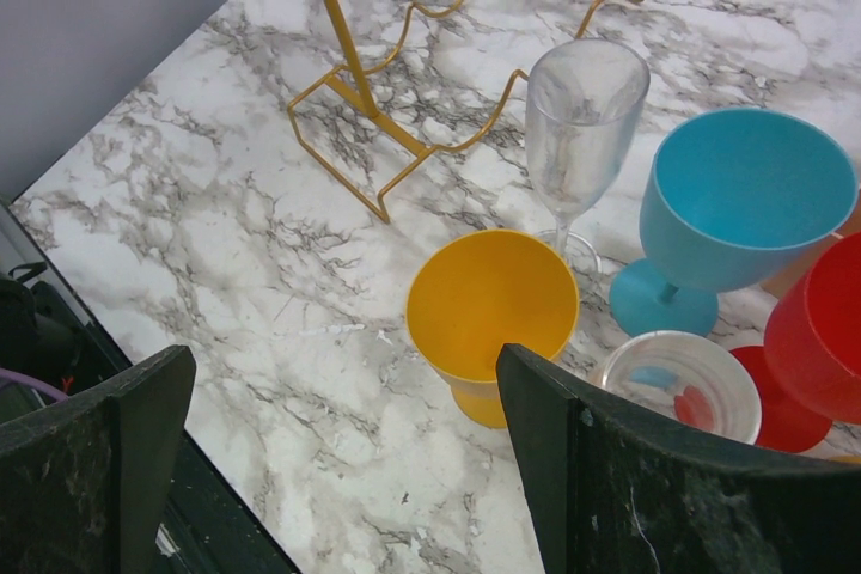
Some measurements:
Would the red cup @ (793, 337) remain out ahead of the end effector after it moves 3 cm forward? yes
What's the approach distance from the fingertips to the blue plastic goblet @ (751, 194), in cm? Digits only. 14.7
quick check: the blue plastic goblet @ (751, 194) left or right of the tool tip right
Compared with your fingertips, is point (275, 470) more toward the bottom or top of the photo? bottom
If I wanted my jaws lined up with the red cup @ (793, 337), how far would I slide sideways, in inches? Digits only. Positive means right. 7.9
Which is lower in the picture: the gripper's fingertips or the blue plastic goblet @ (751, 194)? the gripper's fingertips
